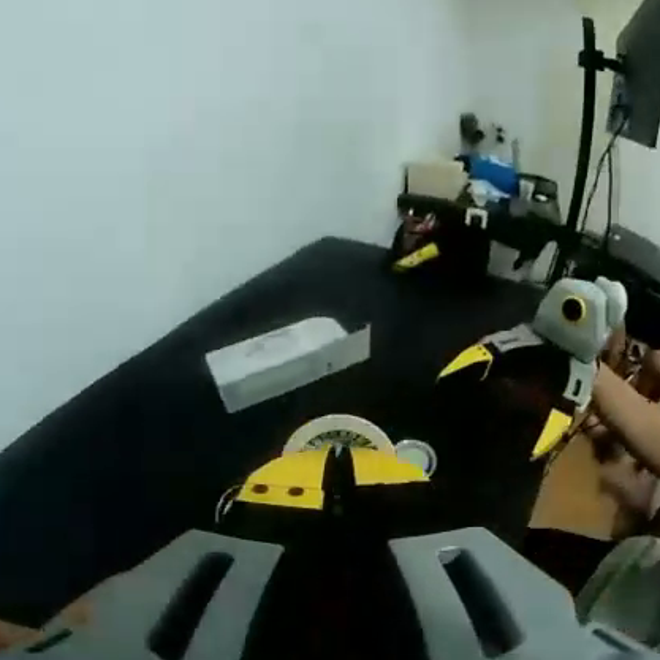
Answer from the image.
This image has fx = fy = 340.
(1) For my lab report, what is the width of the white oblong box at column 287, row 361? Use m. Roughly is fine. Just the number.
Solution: 0.10
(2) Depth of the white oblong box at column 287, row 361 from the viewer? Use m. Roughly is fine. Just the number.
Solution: 0.46
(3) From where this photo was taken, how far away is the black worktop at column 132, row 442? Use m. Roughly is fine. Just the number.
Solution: 0.40
